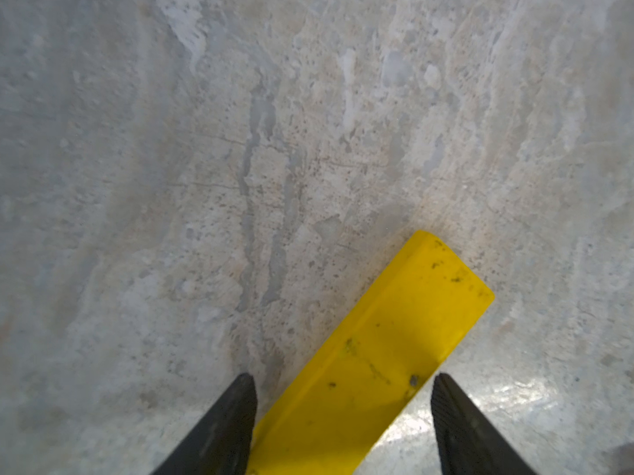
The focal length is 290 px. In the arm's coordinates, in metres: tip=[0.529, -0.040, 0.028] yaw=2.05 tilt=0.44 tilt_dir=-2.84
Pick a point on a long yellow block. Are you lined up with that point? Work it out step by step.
Long yellow block: pixel (389, 343)
Where the gripper would land: (346, 384)
Offset right in the image: about 0.012 m
Offset up in the image: about 0.016 m
Image right, in the arm's axes = (cos(yaw), sin(yaw)) = (cos(2.05), sin(2.05)) = (-0.461, 0.887)
Image up, in the arm's axes = (-sin(yaw), cos(yaw)) = (-0.887, -0.461)
Move = offset right * image right + offset up * image up = 0.012 * (-0.461, 0.887) + 0.016 * (-0.887, -0.461) = (-0.020, 0.003) m
Goal = tip + move = (0.529, -0.040) + (-0.020, 0.003) = (0.509, -0.037) m
Length of the move = sqrt((-0.020)^2 + 0.003^2) = 0.02022 m
Lined up (within 0.02 m)? 0.02022 >= 0.02, so no
